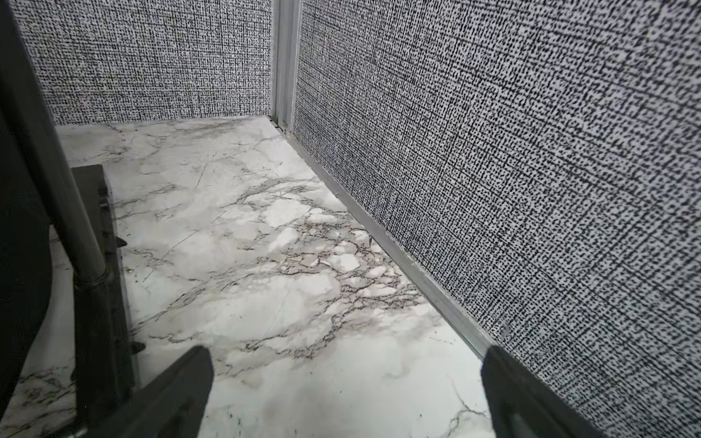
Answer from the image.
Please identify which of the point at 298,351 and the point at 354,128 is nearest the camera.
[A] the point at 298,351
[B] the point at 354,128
A
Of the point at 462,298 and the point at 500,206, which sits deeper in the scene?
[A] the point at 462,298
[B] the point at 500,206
A
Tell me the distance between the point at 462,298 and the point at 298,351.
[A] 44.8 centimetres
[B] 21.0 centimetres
B
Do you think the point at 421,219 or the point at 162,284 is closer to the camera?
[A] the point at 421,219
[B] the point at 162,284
B
